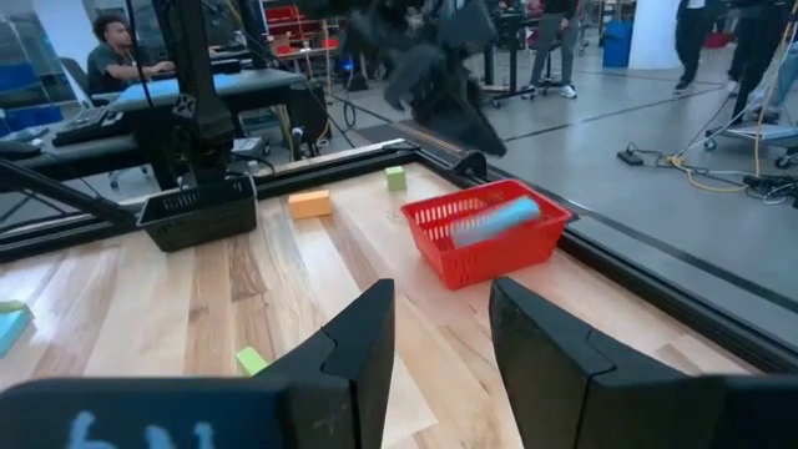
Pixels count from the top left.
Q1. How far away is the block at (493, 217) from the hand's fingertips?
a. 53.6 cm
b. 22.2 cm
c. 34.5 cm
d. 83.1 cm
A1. c.

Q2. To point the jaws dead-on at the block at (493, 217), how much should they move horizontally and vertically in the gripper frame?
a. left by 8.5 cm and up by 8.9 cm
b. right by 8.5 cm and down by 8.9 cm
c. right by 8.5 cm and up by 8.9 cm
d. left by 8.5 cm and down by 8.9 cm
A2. b.

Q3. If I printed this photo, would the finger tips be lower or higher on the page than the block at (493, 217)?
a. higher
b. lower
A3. b.

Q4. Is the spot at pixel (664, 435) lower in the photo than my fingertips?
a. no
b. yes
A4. b.

